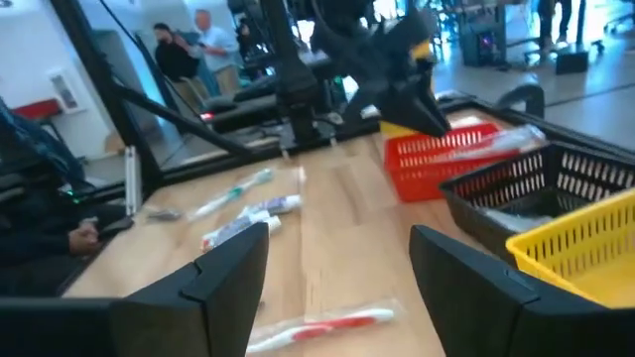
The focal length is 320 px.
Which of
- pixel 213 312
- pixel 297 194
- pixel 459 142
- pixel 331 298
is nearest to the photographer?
pixel 213 312

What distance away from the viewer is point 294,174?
1.994ft

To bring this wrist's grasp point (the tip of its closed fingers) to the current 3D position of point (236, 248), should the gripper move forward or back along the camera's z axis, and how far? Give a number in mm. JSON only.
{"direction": "back", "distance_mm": 27}

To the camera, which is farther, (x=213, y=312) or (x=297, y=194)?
(x=297, y=194)

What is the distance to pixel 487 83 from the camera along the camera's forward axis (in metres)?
3.519

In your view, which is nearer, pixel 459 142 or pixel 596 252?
pixel 596 252

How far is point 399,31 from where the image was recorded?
0.351 metres

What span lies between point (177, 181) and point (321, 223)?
0.441m

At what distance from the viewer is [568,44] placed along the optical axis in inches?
146.99

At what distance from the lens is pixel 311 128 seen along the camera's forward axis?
702 millimetres

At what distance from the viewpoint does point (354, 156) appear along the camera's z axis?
24.16 inches

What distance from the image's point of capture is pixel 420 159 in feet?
1.604

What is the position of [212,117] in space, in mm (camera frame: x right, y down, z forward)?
(-331, -205, 1044)

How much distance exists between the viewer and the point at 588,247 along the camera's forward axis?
251 mm

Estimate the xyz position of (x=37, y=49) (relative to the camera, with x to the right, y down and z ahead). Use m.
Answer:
(-3.188, -1.512, 3.674)

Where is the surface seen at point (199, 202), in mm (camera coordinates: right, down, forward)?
(-213, 41, 596)

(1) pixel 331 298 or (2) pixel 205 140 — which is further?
(2) pixel 205 140

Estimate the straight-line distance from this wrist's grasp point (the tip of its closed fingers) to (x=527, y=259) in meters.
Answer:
0.178

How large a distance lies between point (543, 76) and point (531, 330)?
4333 mm

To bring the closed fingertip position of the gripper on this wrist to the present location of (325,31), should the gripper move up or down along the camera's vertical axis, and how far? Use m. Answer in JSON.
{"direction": "up", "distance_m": 0.197}

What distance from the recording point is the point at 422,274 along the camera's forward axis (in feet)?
0.317

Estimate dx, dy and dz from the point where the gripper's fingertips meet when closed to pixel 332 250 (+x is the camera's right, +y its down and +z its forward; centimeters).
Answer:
(1.0, 6.2, 26.5)

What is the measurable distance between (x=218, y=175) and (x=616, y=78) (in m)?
3.773

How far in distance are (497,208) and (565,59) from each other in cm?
409.6

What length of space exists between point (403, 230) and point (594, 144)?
27.9 centimetres

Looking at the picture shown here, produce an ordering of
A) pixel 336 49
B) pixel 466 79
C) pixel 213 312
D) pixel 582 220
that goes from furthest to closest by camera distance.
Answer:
pixel 466 79 > pixel 336 49 > pixel 582 220 > pixel 213 312

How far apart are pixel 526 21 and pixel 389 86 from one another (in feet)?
16.105
